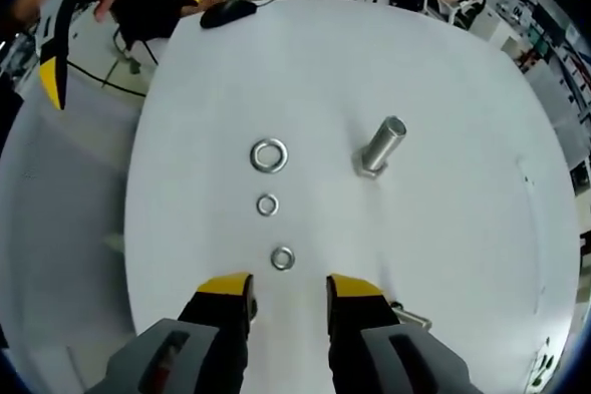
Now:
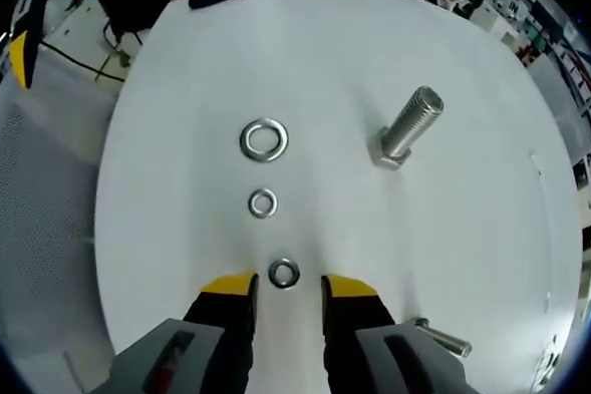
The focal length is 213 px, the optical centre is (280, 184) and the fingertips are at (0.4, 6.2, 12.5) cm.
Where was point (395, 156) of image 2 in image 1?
[373, 169]
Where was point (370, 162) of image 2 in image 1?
[354, 174]
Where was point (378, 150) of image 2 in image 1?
[360, 165]
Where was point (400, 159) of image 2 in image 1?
[378, 171]
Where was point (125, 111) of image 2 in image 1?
[149, 128]
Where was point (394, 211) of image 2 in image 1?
[373, 213]
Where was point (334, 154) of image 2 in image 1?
[325, 167]
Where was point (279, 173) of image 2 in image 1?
[280, 182]
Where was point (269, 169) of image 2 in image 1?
[273, 179]
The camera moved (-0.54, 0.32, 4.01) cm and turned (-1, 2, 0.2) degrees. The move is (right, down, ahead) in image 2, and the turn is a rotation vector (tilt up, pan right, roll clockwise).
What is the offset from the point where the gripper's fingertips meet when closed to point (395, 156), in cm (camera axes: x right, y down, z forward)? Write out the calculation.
In image 1: (373, 169)
Lens distortion: too large to triangulate
Depth by eye: about 13.3 cm
Right of the camera: about 8.1 cm
Down from the camera: about -1.9 cm
From the fingertips = (right, down, depth) - fingertips = (8.1, -1.9, 13.3) - (0.4, 6.2, 12.5) = (7.7, -8.1, 0.8) cm
Between the fingers? no
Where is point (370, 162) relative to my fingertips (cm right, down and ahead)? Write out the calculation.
In image 1: (354, 174)
Lens distortion: too large to triangulate
Depth by eye: about 14.4 cm
Right of the camera: about 6.5 cm
Down from the camera: about -1.5 cm
From the fingertips = (right, down, depth) - fingertips = (6.5, -1.5, 14.4) - (0.4, 6.2, 12.5) = (6.1, -7.7, 1.9) cm
Between the fingers? no
